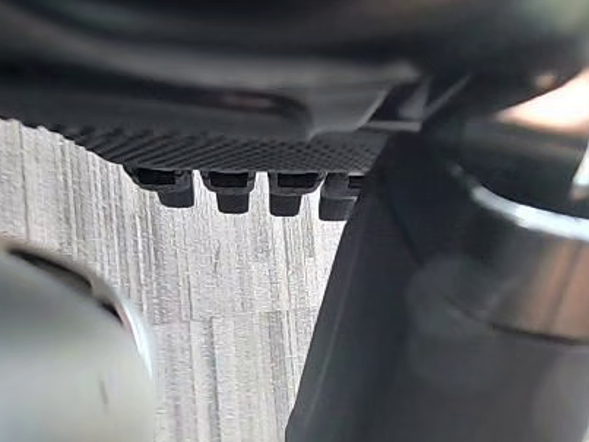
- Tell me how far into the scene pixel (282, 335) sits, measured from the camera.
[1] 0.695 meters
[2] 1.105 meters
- 1
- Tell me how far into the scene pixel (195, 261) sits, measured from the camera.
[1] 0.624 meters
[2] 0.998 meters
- 1
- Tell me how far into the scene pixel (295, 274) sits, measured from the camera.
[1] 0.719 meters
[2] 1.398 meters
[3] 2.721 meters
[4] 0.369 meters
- 1
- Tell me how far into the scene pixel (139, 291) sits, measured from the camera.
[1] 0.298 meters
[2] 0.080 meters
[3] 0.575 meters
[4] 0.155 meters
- 3
